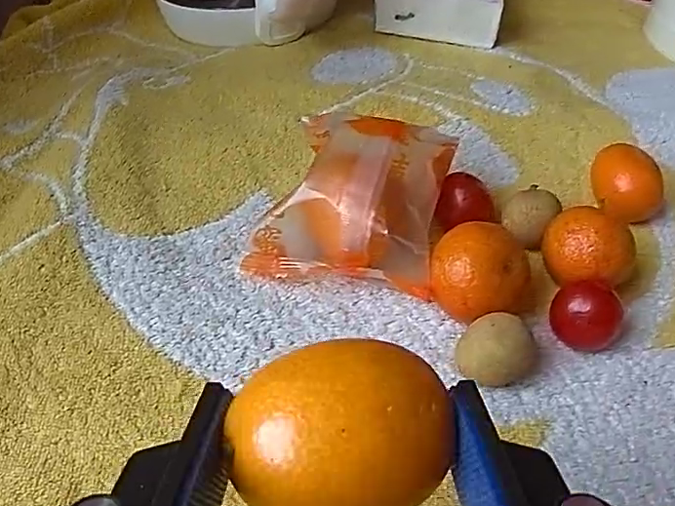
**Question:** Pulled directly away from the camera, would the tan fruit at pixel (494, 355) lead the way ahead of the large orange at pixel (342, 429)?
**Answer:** yes

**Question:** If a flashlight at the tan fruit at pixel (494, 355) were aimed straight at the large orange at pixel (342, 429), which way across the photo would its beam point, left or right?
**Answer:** left

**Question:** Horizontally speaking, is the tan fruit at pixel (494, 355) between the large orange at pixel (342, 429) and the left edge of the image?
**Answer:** no

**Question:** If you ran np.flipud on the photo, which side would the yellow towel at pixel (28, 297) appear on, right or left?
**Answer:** left

